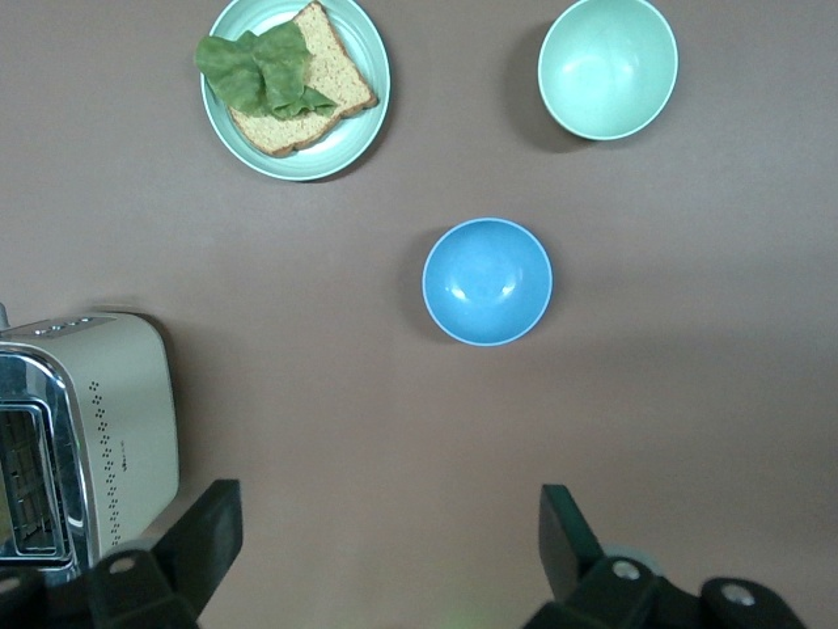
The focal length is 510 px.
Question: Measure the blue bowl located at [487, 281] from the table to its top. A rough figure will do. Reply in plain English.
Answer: In this pose, the height of the blue bowl located at [487, 281] is 5 cm.

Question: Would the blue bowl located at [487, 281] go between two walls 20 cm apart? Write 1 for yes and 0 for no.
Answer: 1

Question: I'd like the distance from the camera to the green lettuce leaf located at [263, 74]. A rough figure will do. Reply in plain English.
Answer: The camera's distance to the green lettuce leaf located at [263, 74] comes out to 52 cm.

